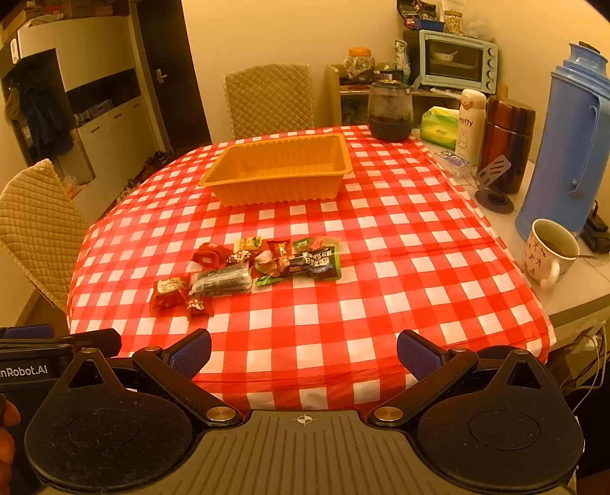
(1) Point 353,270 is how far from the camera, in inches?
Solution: around 14.7 in
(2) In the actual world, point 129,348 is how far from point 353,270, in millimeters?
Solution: around 321 mm
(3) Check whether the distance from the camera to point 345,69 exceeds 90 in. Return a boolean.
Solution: false
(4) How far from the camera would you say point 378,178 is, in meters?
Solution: around 0.545 m
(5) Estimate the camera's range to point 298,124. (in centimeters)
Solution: around 131.3 cm
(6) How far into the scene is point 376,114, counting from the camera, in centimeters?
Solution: around 66.2 cm
